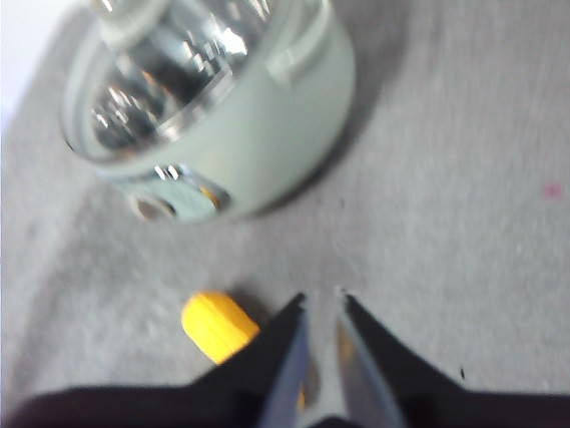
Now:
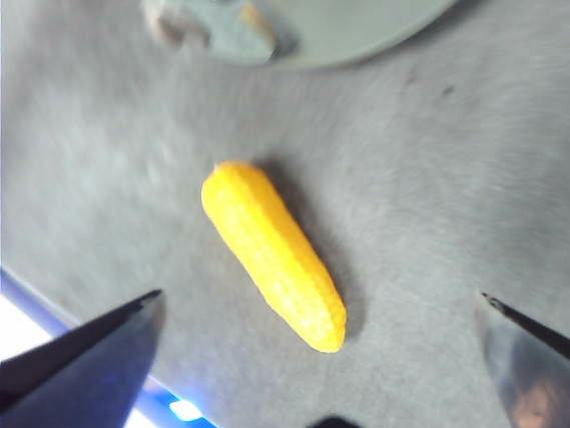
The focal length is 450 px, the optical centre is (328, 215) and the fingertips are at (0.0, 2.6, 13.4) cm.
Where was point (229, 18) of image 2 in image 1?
[181, 191]
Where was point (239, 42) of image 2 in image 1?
[192, 207]
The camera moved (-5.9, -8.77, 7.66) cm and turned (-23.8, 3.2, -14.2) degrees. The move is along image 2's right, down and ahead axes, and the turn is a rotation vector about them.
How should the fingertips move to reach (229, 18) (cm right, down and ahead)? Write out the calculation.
In image 1: (181, 191)
Lens distortion: small
Corrected for the turn = (181, 191) rotated by (23.8, -3.2, 14.2) degrees = (168, -61)
Disparity in y = -61 - 18 = -79 px
Pixels from centre = -61 - 215 = -276 px
Depth = (focal length * move down - pixels from centre * move ahead) / disparity = (450 * (-8.77) - (-276) * 7.66) / (-79) = (-3946.5 - (-2114.16)) / (-79) = -1832.34 / (-79) = 23.2 cm
Right of the camera = (x - centre x) * depth / focal length = (229 - 328) * 23.2 / 450 = -5.1 cm
Down from the camera = (y - centre y) * depth / focal length = (18 - 215) * 23.2 / 450 = -10.2 cm
From the fingertips = (right, down, depth) - fingertips = (-5.1, -10.2, 23.2) - (0.0, 2.6, 13.4) = (-5.1, -12.8, 9.8) cm
Between the fingers? no
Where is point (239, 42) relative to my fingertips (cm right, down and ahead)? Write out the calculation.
In image 1: (192, 207)
Lens distortion: small
Corrected for the turn = (192, 207) rotated by (23.8, -3.2, 14.2) degrees = (178, -37)
Disparity in y = -37 - 42 = -79 px
Pixels from centre = -37 - 215 = -252 px
Depth = (focal length * move down - pixels from centre * move ahead) / disparity = (450 * (-8.77) - (-252) * 7.66) / (-79) = (-3946.5 - (-1930.32)) / (-79) = -2016.18 / (-79) = 25.5 cm
Right of the camera: about -5.0 cm
Down from the camera: about -9.7 cm
From the fingertips = (right, down, depth) - fingertips = (-5.0, -9.7, 25.5) - (0.0, 2.6, 13.4) = (-5.0, -12.3, 12.1) cm
Between the fingers? no
